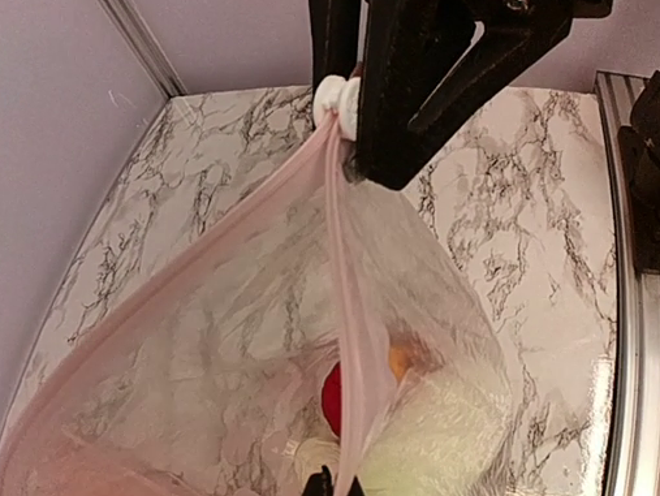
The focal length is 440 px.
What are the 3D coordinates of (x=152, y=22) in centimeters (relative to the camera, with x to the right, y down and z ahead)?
(-30.2, -38.8, 64.6)

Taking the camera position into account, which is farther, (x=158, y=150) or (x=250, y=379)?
(x=158, y=150)

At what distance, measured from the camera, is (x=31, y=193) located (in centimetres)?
53.8

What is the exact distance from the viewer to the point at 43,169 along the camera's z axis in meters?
0.553

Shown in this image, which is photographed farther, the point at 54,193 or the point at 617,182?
the point at 54,193

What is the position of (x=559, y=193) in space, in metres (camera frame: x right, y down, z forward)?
(0.248, -0.061, 0.431)

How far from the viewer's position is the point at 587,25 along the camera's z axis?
457mm

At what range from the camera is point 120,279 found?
54.2cm

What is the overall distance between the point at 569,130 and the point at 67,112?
70.9cm

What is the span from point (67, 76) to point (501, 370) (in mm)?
703

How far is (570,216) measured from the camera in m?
0.413

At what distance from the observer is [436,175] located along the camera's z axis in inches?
19.19

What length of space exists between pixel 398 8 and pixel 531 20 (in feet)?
0.141

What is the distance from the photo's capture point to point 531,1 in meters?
0.095

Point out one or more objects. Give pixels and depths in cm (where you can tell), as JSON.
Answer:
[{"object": "zipper", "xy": [346, 333]}, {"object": "metal rail", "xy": [654, 372], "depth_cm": 30.7}]

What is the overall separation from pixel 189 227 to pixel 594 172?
500 mm

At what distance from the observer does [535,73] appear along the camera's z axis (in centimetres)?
54.5

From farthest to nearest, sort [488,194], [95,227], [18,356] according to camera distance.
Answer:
[95,227]
[18,356]
[488,194]
